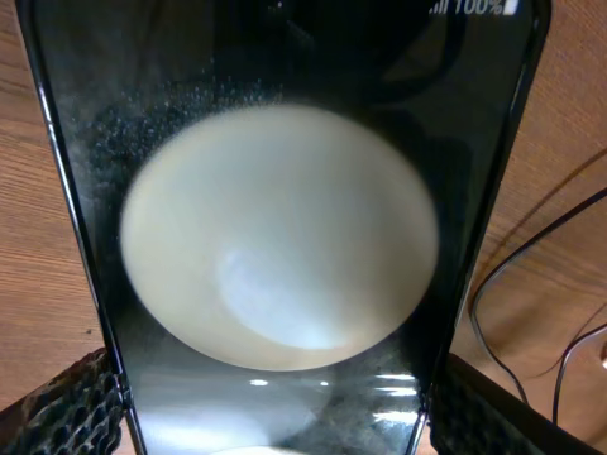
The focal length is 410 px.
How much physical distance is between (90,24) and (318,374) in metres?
0.081

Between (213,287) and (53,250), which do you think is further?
(53,250)

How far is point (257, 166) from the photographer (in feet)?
0.236

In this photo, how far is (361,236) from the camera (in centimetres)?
7.9

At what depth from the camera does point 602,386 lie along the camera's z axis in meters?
0.557

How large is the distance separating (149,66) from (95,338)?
200 millimetres

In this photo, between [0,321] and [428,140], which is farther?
[0,321]

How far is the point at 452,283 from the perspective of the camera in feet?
0.275

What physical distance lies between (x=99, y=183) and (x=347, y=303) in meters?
0.053

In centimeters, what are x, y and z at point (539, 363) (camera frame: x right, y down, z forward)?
(24.8, 14.3, 44.0)

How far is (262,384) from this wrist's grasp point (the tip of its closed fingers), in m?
0.005

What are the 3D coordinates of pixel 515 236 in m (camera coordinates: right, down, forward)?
(0.146, 0.007, 0.289)

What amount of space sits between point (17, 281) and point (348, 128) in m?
0.185

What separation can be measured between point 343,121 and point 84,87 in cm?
4.3

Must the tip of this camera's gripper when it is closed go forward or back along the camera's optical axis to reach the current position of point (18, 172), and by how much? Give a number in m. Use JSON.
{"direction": "forward", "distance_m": 0.061}

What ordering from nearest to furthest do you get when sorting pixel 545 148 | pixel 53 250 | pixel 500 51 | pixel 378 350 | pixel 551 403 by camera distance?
pixel 500 51, pixel 378 350, pixel 53 250, pixel 545 148, pixel 551 403

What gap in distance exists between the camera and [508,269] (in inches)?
12.28

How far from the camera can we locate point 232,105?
6.7 cm

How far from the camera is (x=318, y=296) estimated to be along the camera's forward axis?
0.084 meters

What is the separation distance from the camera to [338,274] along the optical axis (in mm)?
82

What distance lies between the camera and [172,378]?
0.300ft

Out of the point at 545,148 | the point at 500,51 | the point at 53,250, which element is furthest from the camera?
the point at 545,148

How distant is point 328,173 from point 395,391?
2.22 inches

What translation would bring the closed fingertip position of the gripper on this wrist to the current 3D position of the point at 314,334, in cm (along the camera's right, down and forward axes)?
(0.8, -1.1, -0.7)

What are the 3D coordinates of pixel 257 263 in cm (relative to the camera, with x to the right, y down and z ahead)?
(-0.9, 0.7, 8.0)

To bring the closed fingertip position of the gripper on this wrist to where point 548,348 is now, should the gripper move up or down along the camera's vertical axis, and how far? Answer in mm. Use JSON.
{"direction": "down", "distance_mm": 88}

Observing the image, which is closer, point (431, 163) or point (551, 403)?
point (431, 163)
